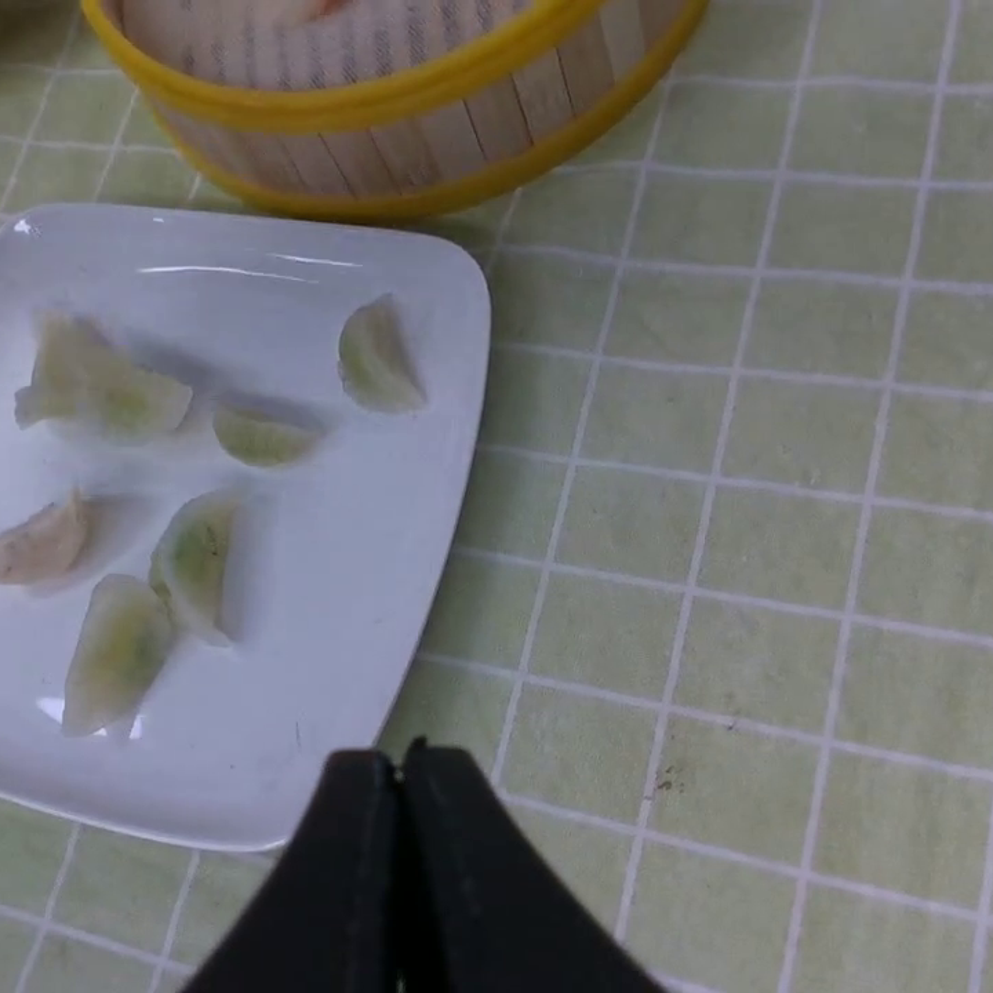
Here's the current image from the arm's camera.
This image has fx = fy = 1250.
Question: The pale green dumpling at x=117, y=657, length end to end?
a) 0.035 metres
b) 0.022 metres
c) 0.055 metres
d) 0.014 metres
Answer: c)

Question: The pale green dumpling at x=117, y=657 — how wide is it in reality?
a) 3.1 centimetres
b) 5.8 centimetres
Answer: a)

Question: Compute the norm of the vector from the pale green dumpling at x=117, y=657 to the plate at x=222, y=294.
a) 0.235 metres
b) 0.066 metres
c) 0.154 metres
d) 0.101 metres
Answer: c)

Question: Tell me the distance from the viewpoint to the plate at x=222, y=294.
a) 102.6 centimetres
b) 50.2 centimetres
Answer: b)

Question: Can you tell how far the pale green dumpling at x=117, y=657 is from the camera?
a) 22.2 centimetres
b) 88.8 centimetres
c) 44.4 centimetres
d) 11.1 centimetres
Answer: c)

